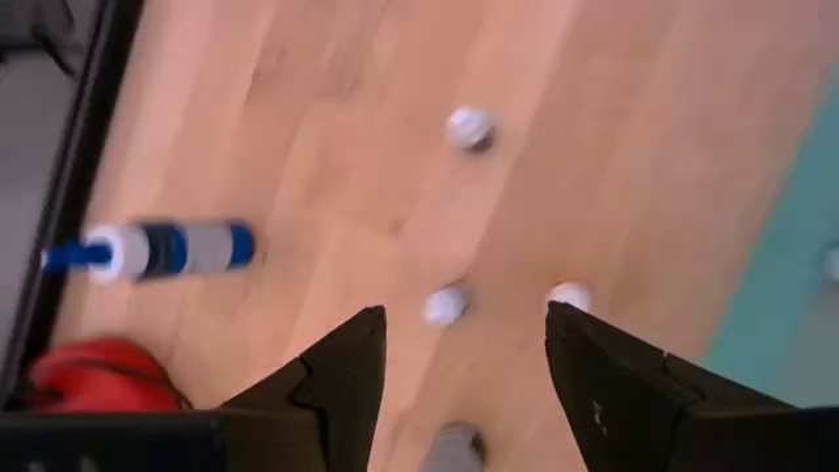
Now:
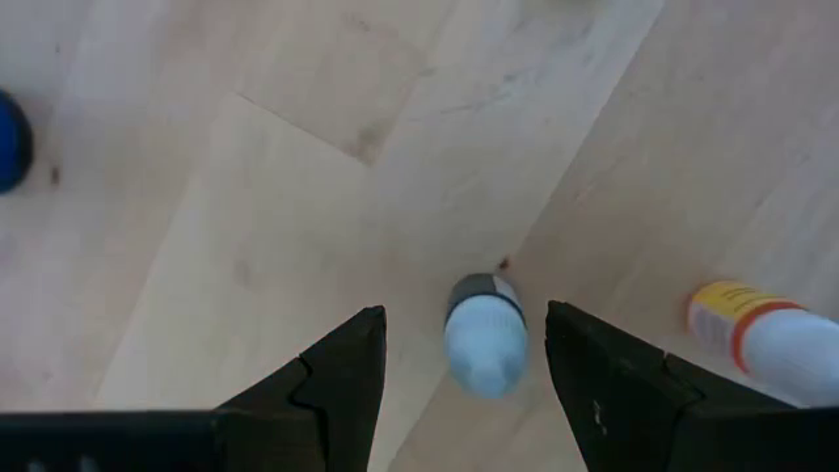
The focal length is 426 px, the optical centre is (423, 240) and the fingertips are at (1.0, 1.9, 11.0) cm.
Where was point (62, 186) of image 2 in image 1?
[266, 263]
